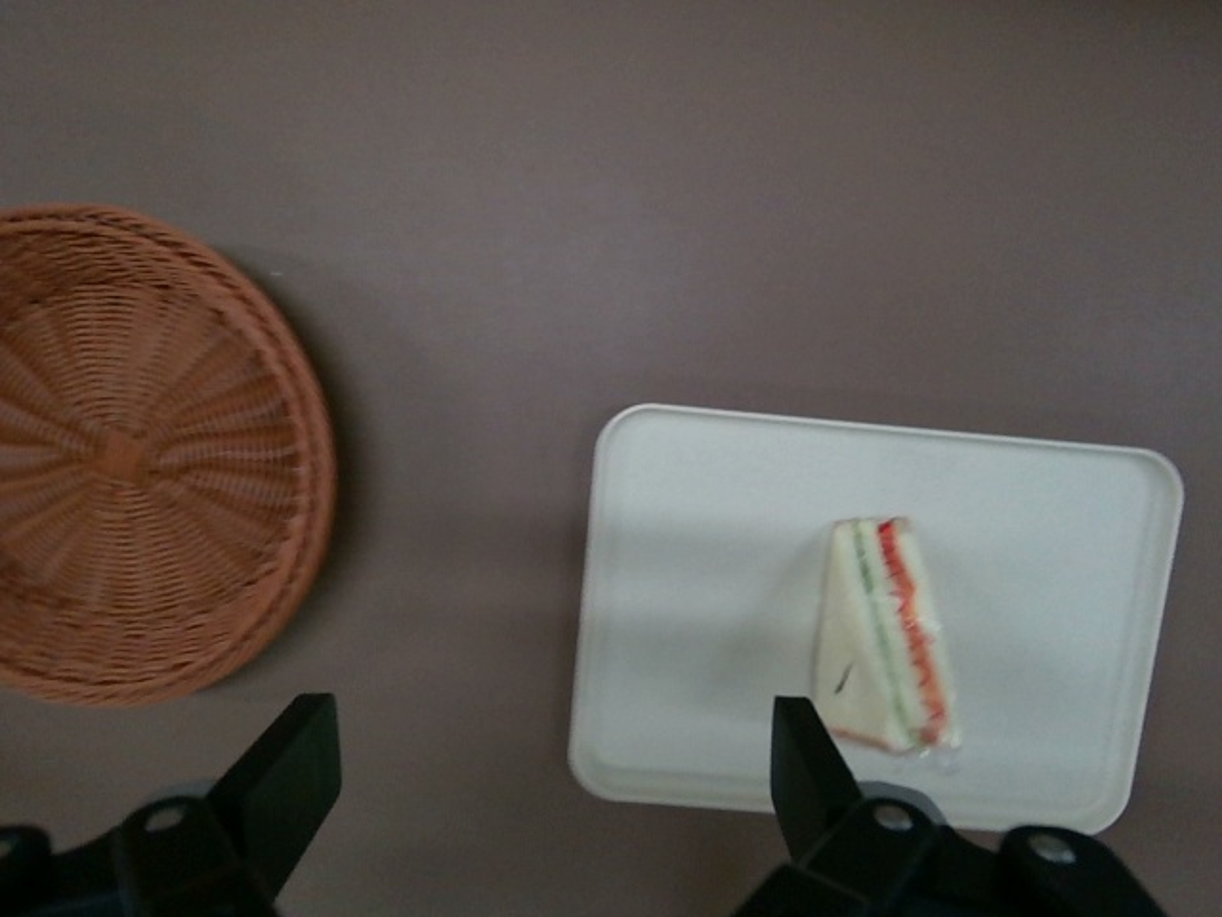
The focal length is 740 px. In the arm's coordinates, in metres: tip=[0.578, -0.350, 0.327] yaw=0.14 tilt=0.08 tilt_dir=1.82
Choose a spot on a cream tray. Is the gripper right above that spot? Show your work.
Cream tray: at (707, 574)
Where the gripper would land: (599, 507)
Offset right in the picture ≈ 0.069 m
Offset up in the picture ≈ -0.045 m
Picture right, in the arm's axes = (cos(yaw), sin(yaw)) = (cos(0.14), sin(0.14)) = (0.990, 0.140)
Picture up, in the arm's axes = (-sin(yaw), cos(yaw)) = (-0.140, 0.990)
Move = offset right × picture right + offset up × picture up = 0.069 × (0.990, 0.140) + (-0.045) × (-0.140, 0.990) = (0.075, -0.035) m
Target = tip + move = (0.578, -0.350) + (0.075, -0.035) = (0.653, -0.385) m
Distance to move = √(0.075² + (-0.035)²) = 0.083 m
Lined up (within 0.02 m)? 0.083 ≥ 0.02, so no
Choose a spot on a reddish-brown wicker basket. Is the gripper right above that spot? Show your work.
Reddish-brown wicker basket: at (132, 449)
Where the gripper would land: (599, 507)
Offset right in the picture ≈ -0.296 m
Offset up in the picture ≈ 0.040 m
Picture right, in the arm's axes = (cos(yaw), sin(yaw)) = (cos(0.14), sin(0.14)) = (0.990, 0.140)
Picture up, in the arm's axes = (-sin(yaw), cos(yaw)) = (-0.140, 0.990)
Move = offset right × picture right + offset up × picture up = -0.296 × (0.990, 0.140) + 0.040 × (-0.140, 0.990) = (-0.299, -0.002) m
Target = tip + move = (0.578, -0.350) + (-0.299, -0.002) = (0.279, -0.352) m
Distance to move = √((-0.299)² + (-0.002)²) = 0.299 m
Lined up (within 0.02 m)? 0.299 ≥ 0.02, so no
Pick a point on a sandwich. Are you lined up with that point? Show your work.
Sandwich: at (890, 637)
Where the gripper would land: (599, 507)
Offset right in the picture ≈ 0.171 m
Offset up in the picture ≈ -0.071 m
Picture right, in the arm's axes = (cos(yaw), sin(yaw)) = (cos(0.14), sin(0.14)) = (0.990, 0.140)
Picture up, in the arm's axes = (-sin(yaw), cos(yaw)) = (-0.140, 0.990)
Move = offset right × picture right + offset up × picture up = 0.171 × (0.990, 0.140) + (-0.071) × (-0.140, 0.990) = (0.179, -0.046) m
Target = tip + move = (0.578, -0.350) + (0.179, -0.046) = (0.757, -0.396) m
Distance to move = √(0.179² + (-0.046)²) = 0.185 m
Lined up (within 0.02 m)? 0.185 ≥ 0.02, so no
